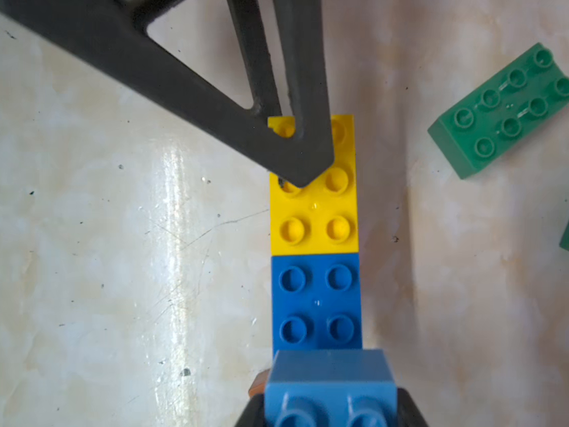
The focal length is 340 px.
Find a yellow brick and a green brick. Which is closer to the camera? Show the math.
Yellow brick: at (311, 212), depth ≈ 12.2 cm
Green brick: at (477, 130), depth ≈ 16.8 cm
Compare the depths: 12.2 < 16.8
Closer: yellow brick
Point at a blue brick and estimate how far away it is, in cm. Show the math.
Pixel: (314, 281)
Edges: (273, 305), (360, 301)
Size in the image = sqrt((360 - 273)^2 + (305 - 301)^2) = 87 px
True size ≈ 3.1 cm
Depth = focal length * true size / size in the image = 340 * 3.1 / 87 = 12.1 cm
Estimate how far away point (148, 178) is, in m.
0.182
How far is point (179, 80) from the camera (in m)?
0.079
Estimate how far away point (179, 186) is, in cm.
18.1
